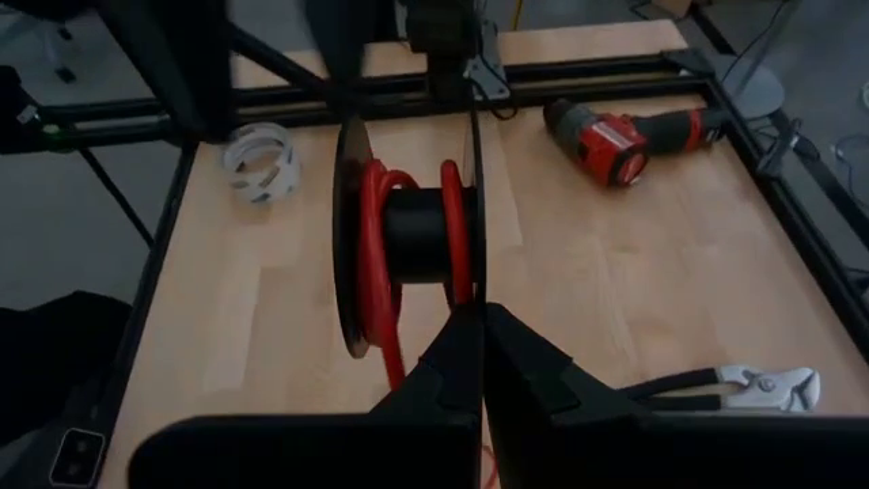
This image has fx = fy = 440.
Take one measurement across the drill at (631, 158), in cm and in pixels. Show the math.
Physical size ≈ 8.4 cm
Endpoints: (630, 184), (634, 117)
Size in the image = √((634 − 630)² + (184 − 117)²) = 67 px
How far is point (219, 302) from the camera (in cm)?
48.3
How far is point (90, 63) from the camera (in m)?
2.020
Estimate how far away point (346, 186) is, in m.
0.116
